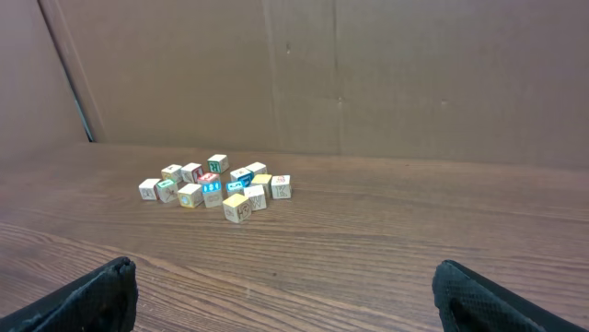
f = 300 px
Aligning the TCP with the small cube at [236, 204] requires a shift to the left.
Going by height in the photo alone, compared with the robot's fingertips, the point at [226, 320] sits lower.
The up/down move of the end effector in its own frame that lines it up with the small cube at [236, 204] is 17.1 centimeters down.
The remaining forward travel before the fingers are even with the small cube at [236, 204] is 31.4 centimeters.
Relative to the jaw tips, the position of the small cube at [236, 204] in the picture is higher.
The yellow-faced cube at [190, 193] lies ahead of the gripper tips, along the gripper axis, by 36.4 centimeters.
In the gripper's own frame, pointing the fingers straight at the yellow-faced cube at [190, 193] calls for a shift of 17.2 centimeters left and 18.1 centimeters down.
